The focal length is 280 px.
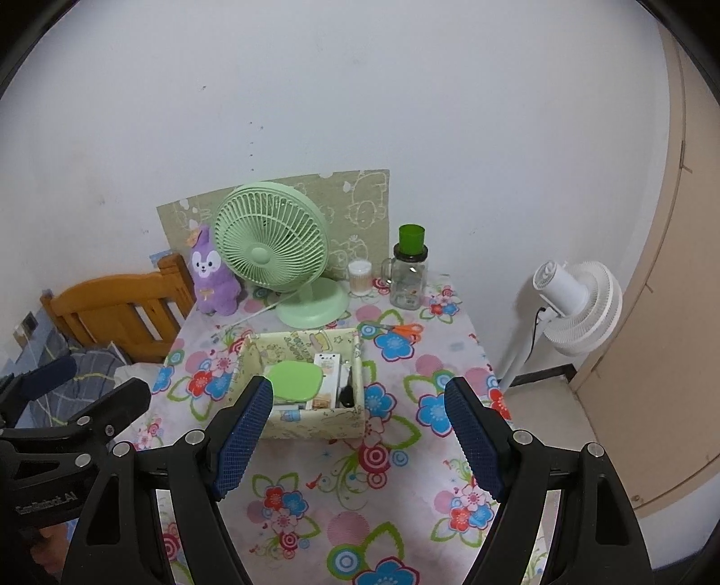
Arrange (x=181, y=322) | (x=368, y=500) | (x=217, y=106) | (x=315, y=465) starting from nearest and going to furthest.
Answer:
(x=368, y=500) → (x=315, y=465) → (x=217, y=106) → (x=181, y=322)

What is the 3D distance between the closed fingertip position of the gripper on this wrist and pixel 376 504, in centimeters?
30.3

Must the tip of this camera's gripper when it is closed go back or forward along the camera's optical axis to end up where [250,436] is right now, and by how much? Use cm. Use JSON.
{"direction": "back", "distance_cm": 4.4}

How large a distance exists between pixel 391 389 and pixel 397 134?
51.2 centimetres

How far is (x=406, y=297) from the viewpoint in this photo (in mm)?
596

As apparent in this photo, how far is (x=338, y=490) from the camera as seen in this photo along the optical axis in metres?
0.335

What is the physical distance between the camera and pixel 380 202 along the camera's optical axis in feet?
1.981

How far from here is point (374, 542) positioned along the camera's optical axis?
0.272 metres

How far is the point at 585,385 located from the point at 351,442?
1.347 m

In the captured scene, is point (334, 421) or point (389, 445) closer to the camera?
point (334, 421)

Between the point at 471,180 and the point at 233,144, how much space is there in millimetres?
549

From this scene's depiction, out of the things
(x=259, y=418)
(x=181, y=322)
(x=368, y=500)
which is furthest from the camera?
(x=181, y=322)

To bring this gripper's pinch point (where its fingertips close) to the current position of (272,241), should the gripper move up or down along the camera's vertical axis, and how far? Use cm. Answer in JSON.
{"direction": "up", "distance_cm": 13.9}

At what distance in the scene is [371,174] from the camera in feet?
1.835

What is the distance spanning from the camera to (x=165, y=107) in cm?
38.5

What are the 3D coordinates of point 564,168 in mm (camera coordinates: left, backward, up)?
(-563, -526, 379)

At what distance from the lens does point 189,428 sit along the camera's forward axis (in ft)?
1.332

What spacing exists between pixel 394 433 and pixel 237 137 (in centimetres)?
65.3

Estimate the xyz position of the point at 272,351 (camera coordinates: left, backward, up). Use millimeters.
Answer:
(148, -462, -76)

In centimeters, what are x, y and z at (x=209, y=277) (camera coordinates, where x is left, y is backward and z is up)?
(35.1, -58.4, 7.2)

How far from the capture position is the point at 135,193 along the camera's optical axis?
50.7 centimetres

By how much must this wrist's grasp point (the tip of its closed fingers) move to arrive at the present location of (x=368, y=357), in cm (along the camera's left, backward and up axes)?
(-2.0, -39.6, -5.7)

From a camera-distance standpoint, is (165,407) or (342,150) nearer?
(165,407)

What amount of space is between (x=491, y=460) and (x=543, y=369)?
145.1 cm

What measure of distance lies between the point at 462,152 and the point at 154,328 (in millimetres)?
1094

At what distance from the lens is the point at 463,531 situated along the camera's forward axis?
26.7 cm

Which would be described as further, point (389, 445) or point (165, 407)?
point (165, 407)
